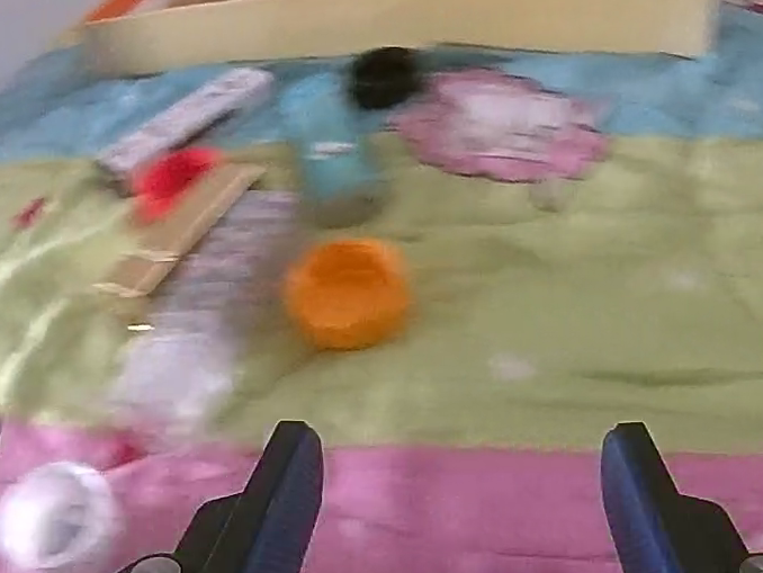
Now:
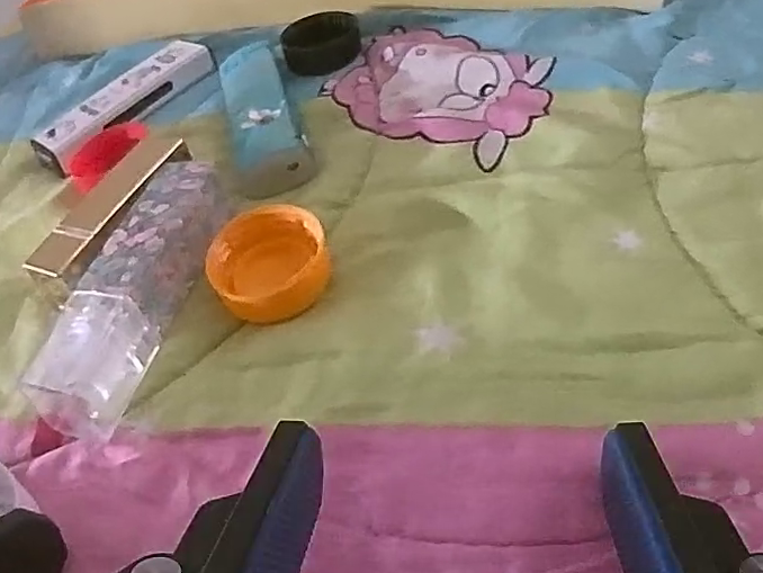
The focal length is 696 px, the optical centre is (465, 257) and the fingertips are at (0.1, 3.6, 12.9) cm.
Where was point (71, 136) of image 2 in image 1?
[139, 157]
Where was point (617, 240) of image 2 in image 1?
[671, 280]
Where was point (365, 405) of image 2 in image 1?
[439, 430]
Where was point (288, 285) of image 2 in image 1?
[365, 314]
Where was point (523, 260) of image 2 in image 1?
[587, 297]
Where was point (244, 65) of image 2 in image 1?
[310, 96]
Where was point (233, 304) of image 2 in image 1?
[312, 330]
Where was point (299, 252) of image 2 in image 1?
[374, 282]
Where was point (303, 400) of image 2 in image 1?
[379, 422]
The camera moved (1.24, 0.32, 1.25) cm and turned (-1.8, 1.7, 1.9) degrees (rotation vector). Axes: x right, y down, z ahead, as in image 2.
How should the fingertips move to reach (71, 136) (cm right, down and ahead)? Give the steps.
Match in image 1: (139, 157)
Lens distortion: too large to triangulate
Depth by eye ~ 21.9 cm
Right of the camera ~ -14.2 cm
Down from the camera ~ -4.3 cm
From the fingertips = (right, down, depth) - fingertips = (-14.2, -4.3, 21.9) - (0.1, 3.6, 12.9) = (-14.3, -7.9, 9.0) cm
Is that point where the fingertips would close? no
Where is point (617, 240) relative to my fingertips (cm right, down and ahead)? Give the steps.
Match in image 1: (671, 280)
Lens distortion: too large to triangulate
Depth by eye ~ 17.0 cm
Right of the camera = (x - centre x) * depth / focal length = (617 - 465) * 17.0 / 696 = 3.7 cm
Down from the camera = (y - centre y) * depth / focal length = (240 - 257) * 17.0 / 696 = -0.4 cm
From the fingertips = (right, down, depth) - fingertips = (3.7, -0.4, 17.0) - (0.1, 3.6, 12.9) = (3.6, -4.0, 4.1) cm
Is that point where the fingertips would close? no
